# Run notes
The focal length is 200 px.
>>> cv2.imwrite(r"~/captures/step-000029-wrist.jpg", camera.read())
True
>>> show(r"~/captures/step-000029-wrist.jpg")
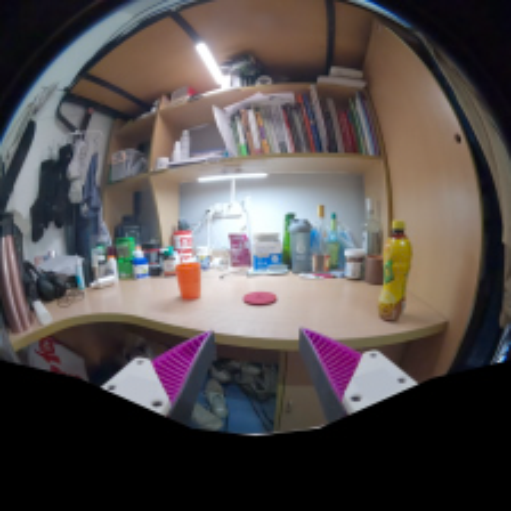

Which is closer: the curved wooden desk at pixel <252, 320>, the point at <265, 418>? The curved wooden desk at pixel <252, 320>
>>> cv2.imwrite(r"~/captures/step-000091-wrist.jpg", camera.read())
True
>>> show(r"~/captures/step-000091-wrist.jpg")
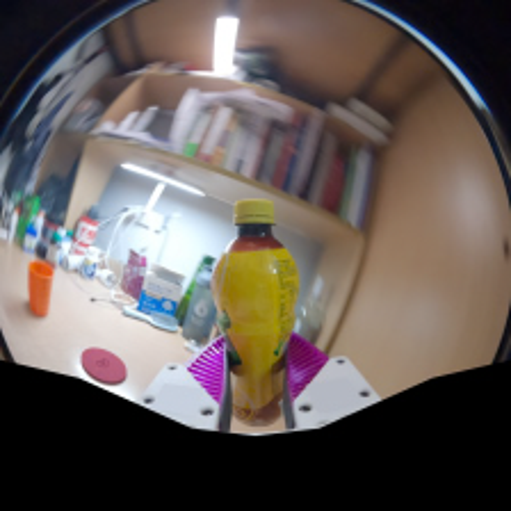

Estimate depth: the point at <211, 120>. About 0.505 metres
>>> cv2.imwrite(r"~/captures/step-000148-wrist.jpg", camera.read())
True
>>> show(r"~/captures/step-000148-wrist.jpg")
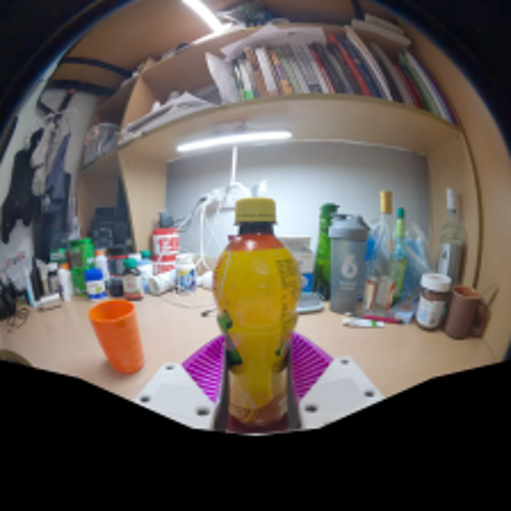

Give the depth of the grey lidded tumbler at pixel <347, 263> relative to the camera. About 0.391 metres
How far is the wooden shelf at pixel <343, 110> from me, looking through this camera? About 0.305 metres
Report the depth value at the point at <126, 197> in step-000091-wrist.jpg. About 0.769 metres
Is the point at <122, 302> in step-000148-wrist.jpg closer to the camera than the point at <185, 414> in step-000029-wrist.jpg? Nope
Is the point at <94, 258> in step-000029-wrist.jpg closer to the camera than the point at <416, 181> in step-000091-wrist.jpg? Nope
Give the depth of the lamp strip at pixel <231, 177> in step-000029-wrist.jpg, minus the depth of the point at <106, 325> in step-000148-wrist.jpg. 0.615 metres
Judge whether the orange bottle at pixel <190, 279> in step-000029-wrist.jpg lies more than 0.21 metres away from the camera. Yep
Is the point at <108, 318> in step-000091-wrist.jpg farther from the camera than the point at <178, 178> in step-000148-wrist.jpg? Nope
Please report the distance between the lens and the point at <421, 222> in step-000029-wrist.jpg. About 0.422 metres
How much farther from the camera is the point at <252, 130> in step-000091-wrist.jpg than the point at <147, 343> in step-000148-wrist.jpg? 0.242 metres
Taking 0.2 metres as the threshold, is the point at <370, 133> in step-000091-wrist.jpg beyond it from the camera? Yep
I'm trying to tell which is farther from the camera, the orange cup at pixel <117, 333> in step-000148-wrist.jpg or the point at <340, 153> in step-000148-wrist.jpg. The point at <340, 153> in step-000148-wrist.jpg
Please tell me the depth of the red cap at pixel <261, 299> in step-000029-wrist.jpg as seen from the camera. About 0.510 metres
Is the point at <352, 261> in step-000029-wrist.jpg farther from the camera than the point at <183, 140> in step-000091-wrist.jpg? Yep
